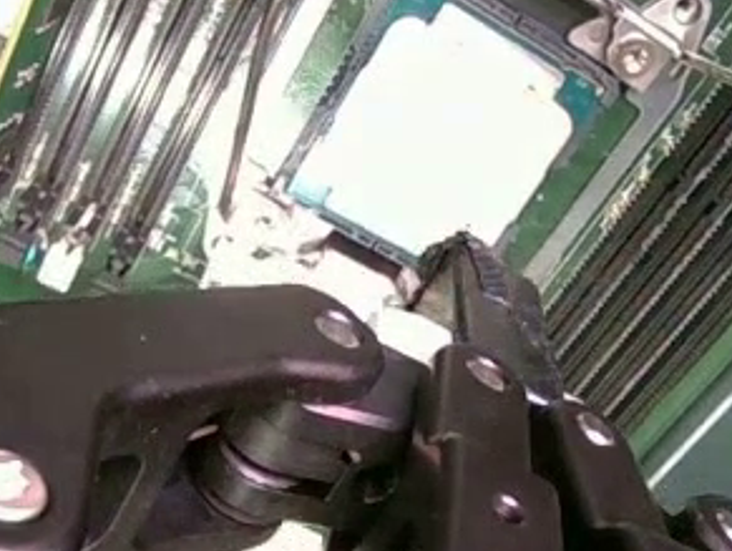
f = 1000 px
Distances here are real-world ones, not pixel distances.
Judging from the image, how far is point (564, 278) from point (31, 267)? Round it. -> 12 cm
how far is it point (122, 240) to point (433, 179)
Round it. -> 7 cm
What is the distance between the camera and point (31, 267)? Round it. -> 24 cm
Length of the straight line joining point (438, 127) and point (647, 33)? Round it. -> 4 cm
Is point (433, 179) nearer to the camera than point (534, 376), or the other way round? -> point (534, 376)
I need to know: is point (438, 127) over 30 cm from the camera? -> no
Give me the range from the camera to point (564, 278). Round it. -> 23 cm
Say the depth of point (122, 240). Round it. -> 23 cm
